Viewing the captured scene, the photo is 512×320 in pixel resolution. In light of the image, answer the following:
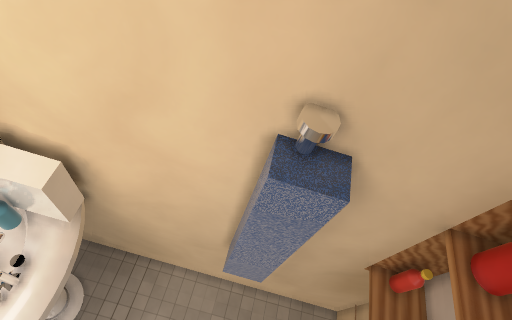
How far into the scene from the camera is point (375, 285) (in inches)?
46.59

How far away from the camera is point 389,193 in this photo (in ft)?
2.610

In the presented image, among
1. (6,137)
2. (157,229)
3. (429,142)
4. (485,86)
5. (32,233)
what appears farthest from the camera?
(157,229)

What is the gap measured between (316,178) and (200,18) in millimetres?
382

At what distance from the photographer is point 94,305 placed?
1.793 metres

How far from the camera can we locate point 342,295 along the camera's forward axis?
1.697 metres

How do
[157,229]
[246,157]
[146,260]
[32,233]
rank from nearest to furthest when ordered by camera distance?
[246,157] → [32,233] → [157,229] → [146,260]

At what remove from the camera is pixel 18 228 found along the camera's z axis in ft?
3.998

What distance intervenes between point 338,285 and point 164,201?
0.988 meters

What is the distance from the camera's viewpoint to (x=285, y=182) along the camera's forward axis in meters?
0.635

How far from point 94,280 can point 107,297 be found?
0.134m

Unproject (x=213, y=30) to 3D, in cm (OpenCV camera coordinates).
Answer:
(-7.2, -21.9, 51.9)

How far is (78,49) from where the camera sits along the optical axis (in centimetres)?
62.4

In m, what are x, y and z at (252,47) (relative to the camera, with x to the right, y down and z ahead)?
(-0.006, -0.194, 0.529)

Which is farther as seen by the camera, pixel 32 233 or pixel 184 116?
pixel 32 233

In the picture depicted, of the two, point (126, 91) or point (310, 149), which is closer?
point (310, 149)

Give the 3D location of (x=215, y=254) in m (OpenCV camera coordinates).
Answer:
(-0.211, 0.492, 1.595)

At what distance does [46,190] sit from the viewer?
910mm

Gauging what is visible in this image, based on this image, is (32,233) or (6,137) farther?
(32,233)

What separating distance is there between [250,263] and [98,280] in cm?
121.9

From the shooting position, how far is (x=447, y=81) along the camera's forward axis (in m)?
0.500

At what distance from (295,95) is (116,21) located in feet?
1.154

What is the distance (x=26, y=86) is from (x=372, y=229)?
1052 mm
